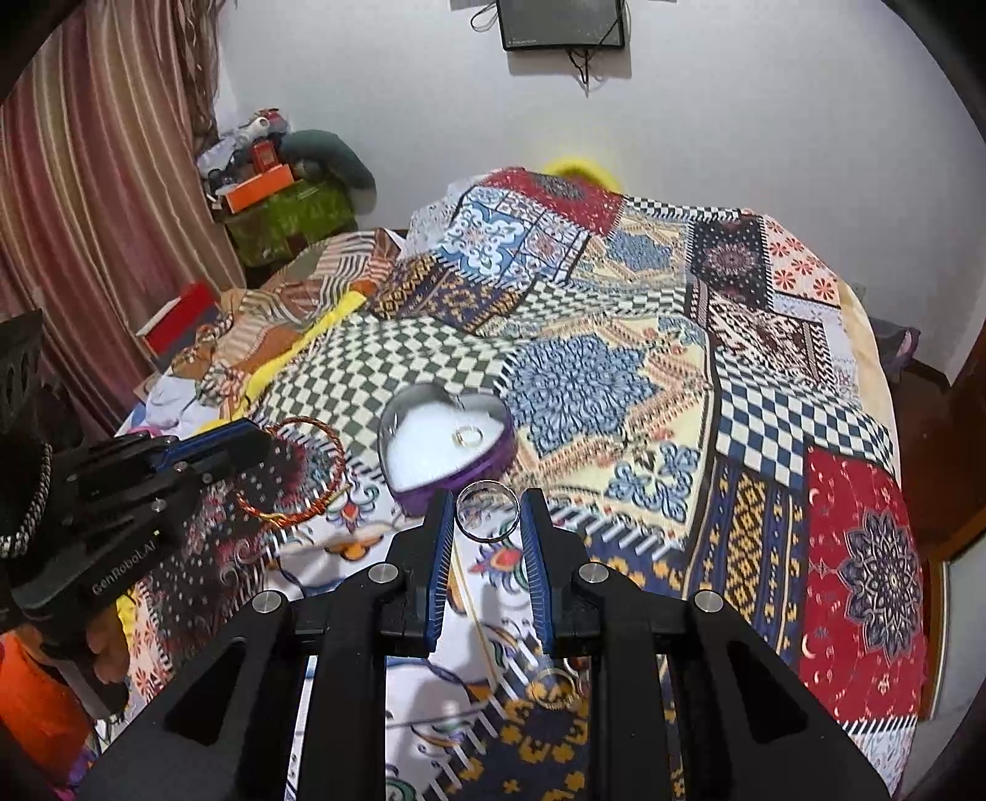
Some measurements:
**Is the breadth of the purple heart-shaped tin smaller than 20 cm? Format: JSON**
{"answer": true}

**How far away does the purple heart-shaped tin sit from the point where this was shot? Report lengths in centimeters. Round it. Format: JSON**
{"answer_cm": 25}

